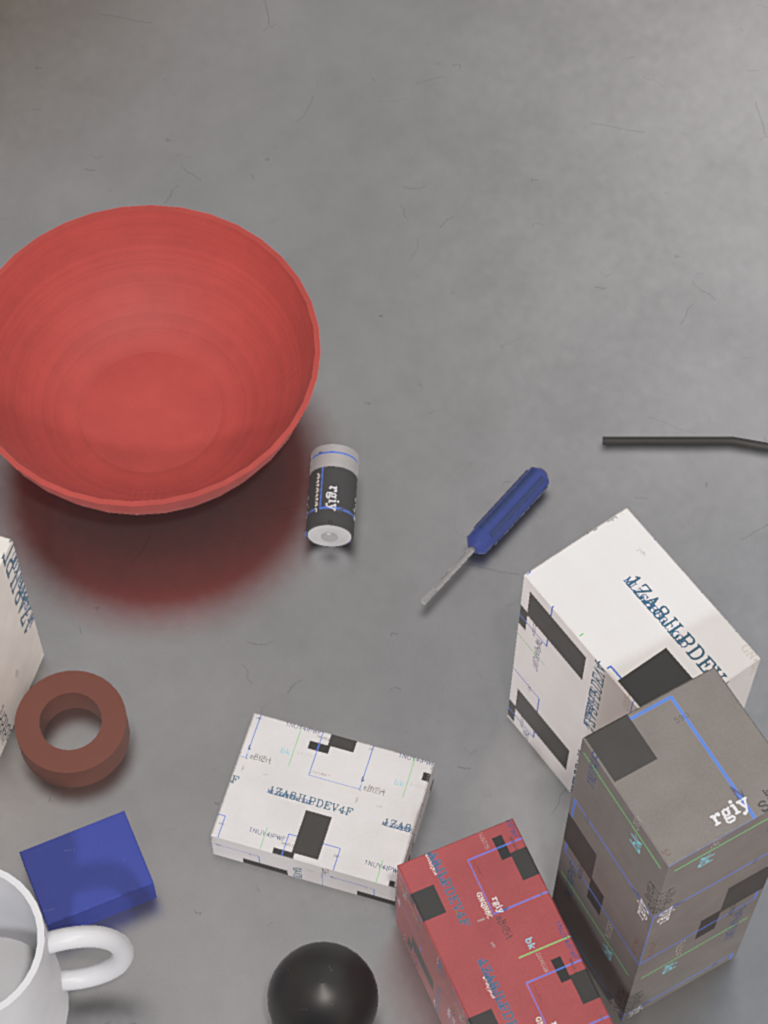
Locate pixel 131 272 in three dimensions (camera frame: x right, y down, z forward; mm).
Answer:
(-142, -135, 1344)

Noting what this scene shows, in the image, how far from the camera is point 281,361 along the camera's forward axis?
1317 mm

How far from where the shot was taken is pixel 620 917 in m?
1.082

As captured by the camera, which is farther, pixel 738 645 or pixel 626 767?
pixel 738 645

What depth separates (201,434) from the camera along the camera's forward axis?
132.3cm

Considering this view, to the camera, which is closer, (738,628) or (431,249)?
(738,628)

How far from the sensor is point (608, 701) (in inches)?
43.35

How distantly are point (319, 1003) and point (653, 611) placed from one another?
0.241 m

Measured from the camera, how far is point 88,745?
3.989ft

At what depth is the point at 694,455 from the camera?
1322mm

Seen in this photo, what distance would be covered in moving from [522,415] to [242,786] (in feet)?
0.914

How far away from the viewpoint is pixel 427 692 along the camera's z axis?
125.2 cm

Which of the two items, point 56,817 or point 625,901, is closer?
point 625,901

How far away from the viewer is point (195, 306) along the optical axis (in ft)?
4.423

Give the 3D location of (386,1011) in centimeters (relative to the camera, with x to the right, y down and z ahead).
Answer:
(0.1, 24.4, 116.9)

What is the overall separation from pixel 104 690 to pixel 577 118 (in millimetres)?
467

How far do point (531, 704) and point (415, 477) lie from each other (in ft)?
0.566
